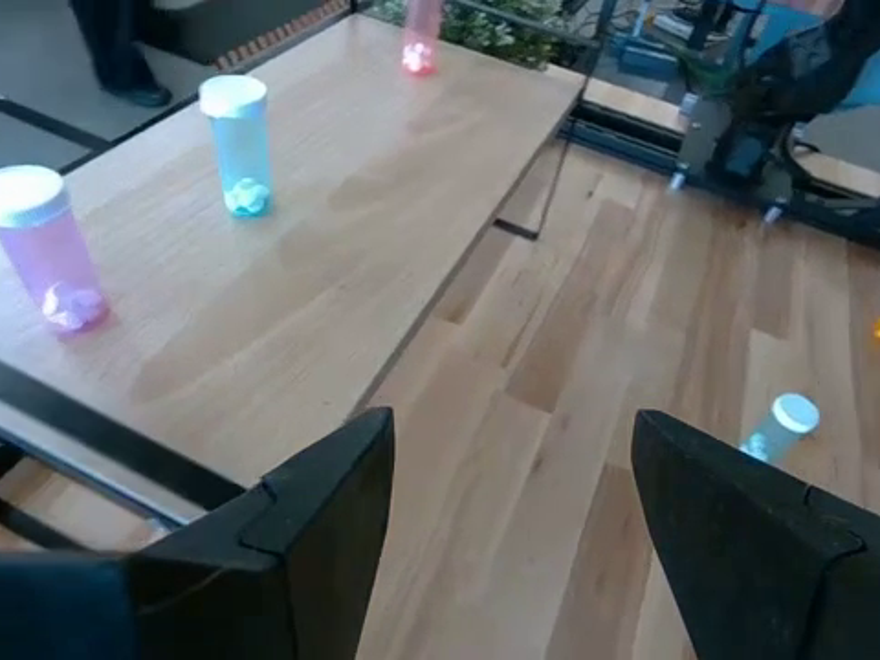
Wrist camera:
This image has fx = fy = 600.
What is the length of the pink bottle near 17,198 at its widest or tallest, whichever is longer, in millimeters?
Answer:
65 millimeters
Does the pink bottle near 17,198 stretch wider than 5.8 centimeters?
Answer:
no
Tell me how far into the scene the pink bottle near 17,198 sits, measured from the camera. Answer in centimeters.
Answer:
19.2 centimeters
